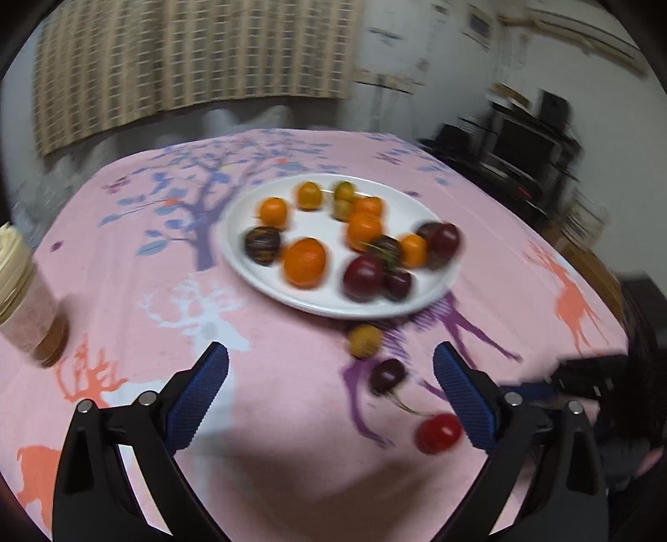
the yellow longan/the white plate farther from lens = the white plate
the red tomato/the dark cherry farther from lens = the dark cherry
gripper opening for the yellow longan = 2.5 cm
